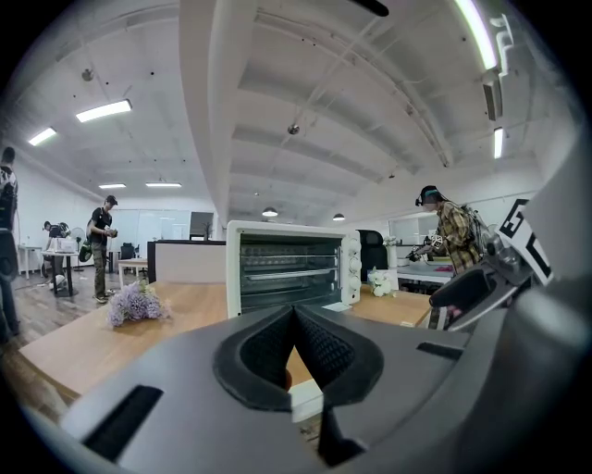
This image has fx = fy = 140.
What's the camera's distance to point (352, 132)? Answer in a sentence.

The distance between the lens and point (352, 132) is 250.5 cm.

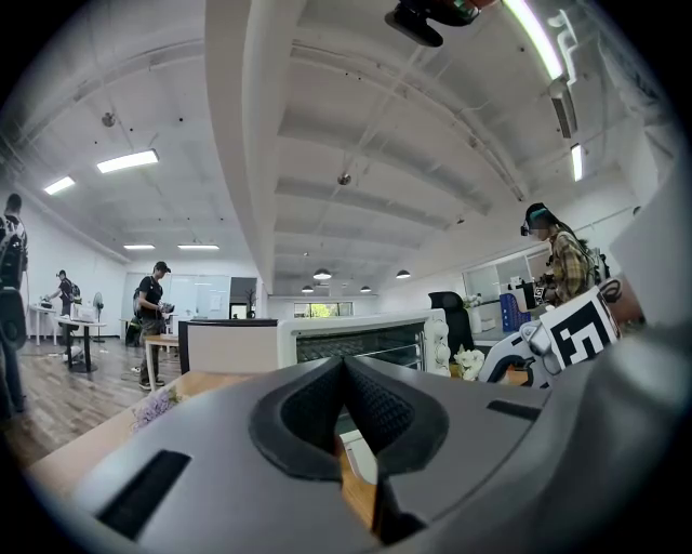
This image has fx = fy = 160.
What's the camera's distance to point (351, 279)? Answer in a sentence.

The distance between the lens and point (351, 279) is 667.9 cm.

